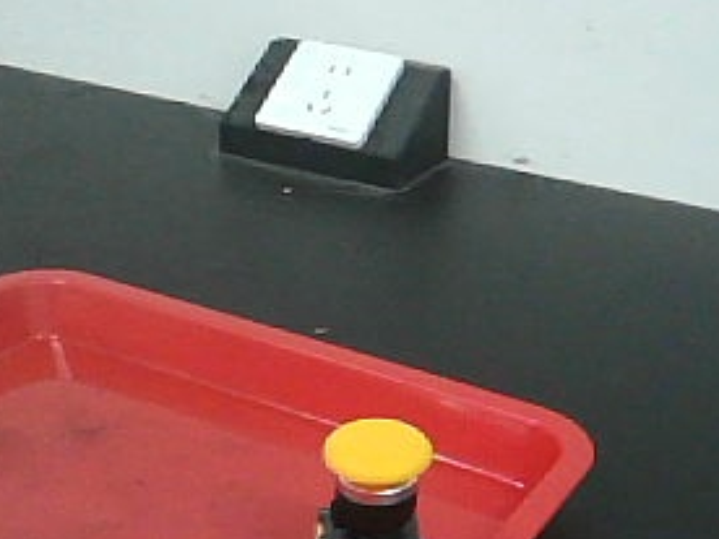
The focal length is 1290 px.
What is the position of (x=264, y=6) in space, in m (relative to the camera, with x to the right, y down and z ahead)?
(-0.072, -0.201, 1.016)

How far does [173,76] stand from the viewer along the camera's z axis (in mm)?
1081

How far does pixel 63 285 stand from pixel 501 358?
0.23m

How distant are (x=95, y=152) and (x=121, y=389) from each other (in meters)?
0.36

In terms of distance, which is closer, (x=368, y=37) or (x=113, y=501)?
(x=113, y=501)

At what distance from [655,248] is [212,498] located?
39.4 cm

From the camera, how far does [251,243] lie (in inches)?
32.26

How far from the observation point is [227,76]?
3.462ft

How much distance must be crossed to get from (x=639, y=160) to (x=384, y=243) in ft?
0.70

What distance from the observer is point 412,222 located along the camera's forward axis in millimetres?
859

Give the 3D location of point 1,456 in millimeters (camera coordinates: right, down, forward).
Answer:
(-156, 83, 580)

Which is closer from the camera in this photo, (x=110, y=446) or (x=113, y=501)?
(x=113, y=501)

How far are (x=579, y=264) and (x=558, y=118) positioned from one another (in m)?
0.17

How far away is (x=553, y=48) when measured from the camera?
0.92 metres

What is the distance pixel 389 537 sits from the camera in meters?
0.46

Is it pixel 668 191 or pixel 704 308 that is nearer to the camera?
pixel 704 308

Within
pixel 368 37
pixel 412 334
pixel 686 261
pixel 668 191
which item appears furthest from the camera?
pixel 368 37

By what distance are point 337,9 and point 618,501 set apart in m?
0.54

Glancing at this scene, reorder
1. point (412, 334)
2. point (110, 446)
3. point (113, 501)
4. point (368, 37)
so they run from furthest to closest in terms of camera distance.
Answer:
point (368, 37) > point (412, 334) > point (110, 446) > point (113, 501)

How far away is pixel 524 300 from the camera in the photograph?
0.76 meters

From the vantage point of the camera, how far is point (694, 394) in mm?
654

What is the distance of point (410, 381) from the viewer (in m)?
0.59

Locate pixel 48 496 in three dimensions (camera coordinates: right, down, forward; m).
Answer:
(-0.130, 0.096, 0.553)
